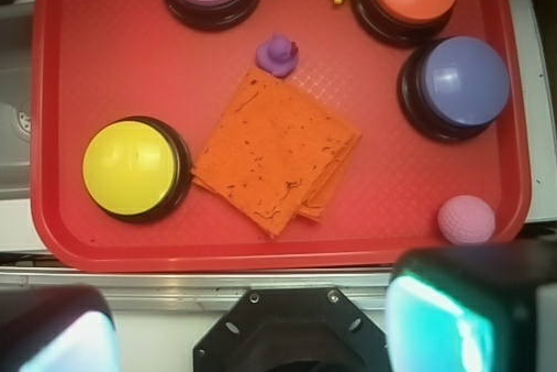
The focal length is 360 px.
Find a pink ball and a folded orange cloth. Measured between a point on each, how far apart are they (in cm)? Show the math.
Pink ball: at (466, 220), depth ≈ 27.5 cm
Folded orange cloth: at (276, 154), depth ≈ 27.8 cm
Offset in the image plane ≈ 15.6 cm
Depth offset = 27.8 - 27.5 = 0.3 cm
Total distance = √(offset in the image plane² + depth offset²) = √(15.6² + 0.3²) = 15.6 cm
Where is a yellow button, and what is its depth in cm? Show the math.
Location: (132, 167)
Edge pixels: (82, 170), (190, 170)
Span in the image = 190 - 82 = 108 px
Real span ≈ 7.9 cm
Depth = focal length × real span / span in the image = 360 × 7.9 / 108 = 26.3 cm
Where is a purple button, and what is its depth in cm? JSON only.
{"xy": [463, 80], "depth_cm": 26.8}
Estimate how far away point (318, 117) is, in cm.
27.8
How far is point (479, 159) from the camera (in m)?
0.297
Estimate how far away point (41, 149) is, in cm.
28.6
